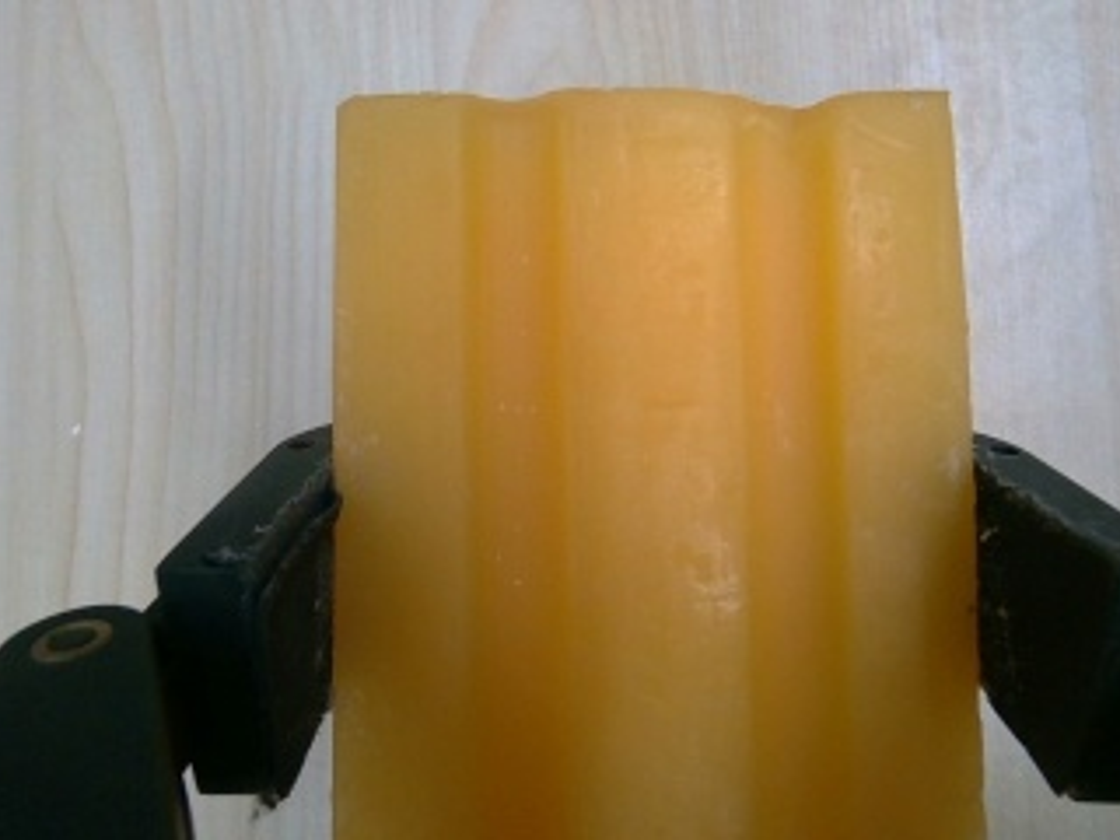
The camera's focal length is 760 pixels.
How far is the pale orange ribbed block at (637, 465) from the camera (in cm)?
8.1
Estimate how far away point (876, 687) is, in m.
0.08
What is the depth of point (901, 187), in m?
0.08
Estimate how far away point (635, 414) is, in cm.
7.7
